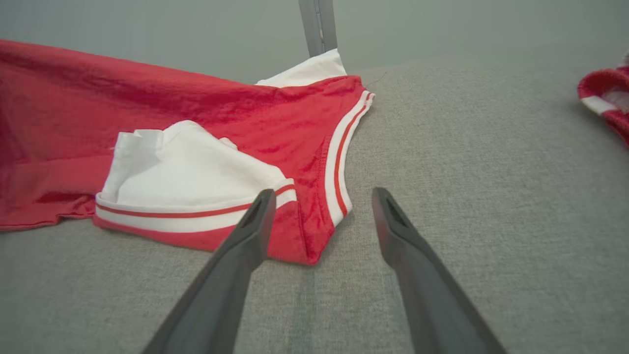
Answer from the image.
- point <387, 112> camera distance: 24.2cm
- viewer distance to the garment at pixel <305, 245>: 14.4cm
- point <490, 39> distance from viewpoint: 57.8cm
- estimated depth of point <238, 204>: 16.6cm
- point <278, 119> range from camera: 25.3cm
- point <332, 28> depth (from camera): 58.8cm
